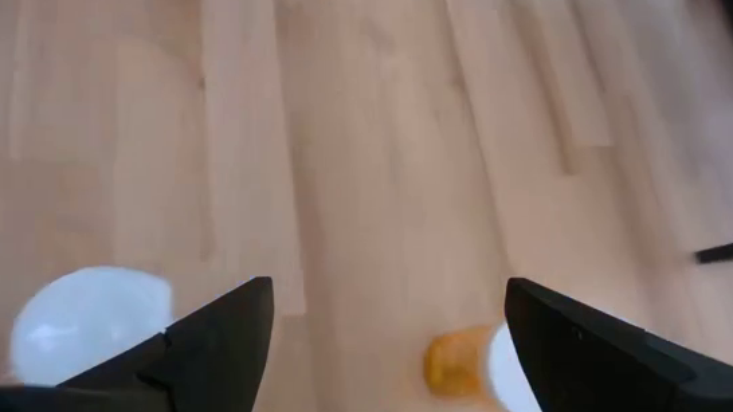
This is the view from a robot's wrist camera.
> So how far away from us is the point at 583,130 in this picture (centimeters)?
approx. 35.8 centimeters
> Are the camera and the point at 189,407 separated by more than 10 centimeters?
no
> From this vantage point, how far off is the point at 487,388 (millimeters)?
approx. 185 millimeters
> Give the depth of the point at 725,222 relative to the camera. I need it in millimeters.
approx. 386 millimeters
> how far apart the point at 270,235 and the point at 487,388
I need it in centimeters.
approx. 13.2 centimeters
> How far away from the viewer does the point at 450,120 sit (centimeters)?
approx. 31.0 centimeters
